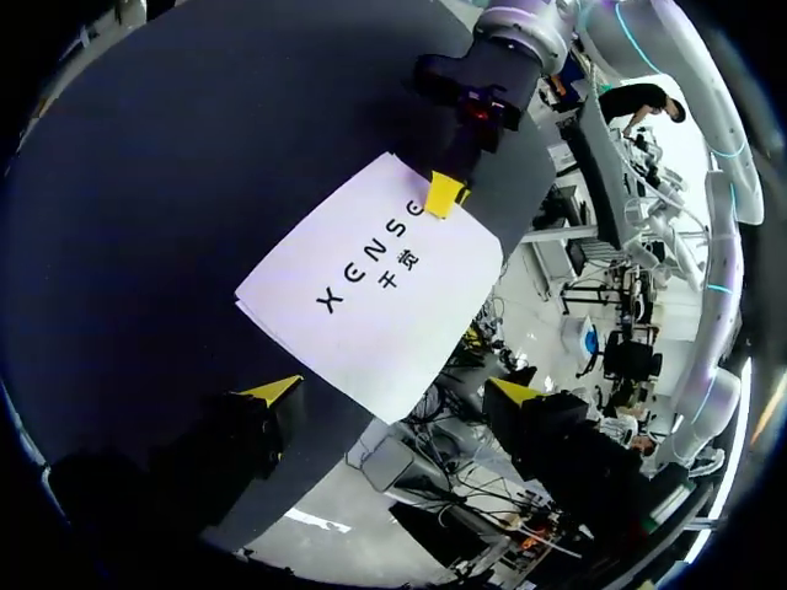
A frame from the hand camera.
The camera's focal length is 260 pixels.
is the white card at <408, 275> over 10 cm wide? yes
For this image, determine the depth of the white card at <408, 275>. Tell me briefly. The depth at the white card at <408, 275> is 20.0 cm.
